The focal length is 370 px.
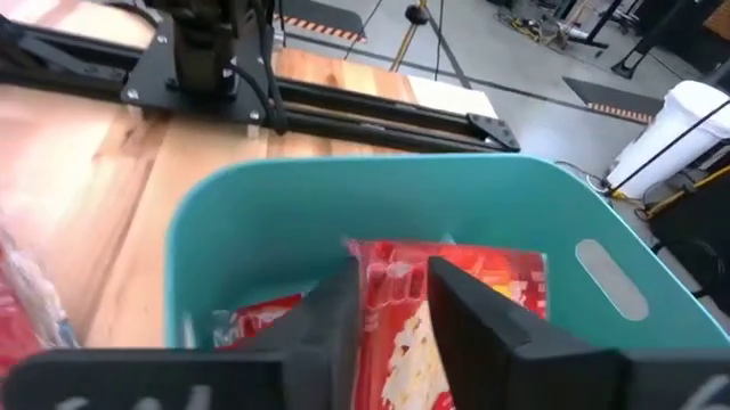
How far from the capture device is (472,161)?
0.251 m

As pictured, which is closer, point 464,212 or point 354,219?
point 354,219

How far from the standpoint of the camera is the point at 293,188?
0.210 metres

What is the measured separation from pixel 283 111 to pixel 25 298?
0.852ft

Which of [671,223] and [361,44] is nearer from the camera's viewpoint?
[671,223]

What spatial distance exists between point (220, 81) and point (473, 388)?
35.8cm

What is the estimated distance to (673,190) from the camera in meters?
2.133

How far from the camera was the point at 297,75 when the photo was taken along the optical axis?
18.11 inches

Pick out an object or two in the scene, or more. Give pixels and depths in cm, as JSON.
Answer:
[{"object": "red popcorn bag", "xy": [408, 343], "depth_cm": 12.2}]

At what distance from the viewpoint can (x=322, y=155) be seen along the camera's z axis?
1.277ft

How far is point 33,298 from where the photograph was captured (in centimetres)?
20.4

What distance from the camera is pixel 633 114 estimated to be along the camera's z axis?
3191 mm

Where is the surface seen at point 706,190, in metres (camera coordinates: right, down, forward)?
(1.675, -0.077, 1.777)

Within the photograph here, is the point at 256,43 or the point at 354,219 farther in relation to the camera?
the point at 256,43

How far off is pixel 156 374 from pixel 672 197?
100.57 inches

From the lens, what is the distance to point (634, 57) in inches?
161.47

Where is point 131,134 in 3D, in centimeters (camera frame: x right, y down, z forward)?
(-21.2, -6.6, 33.4)
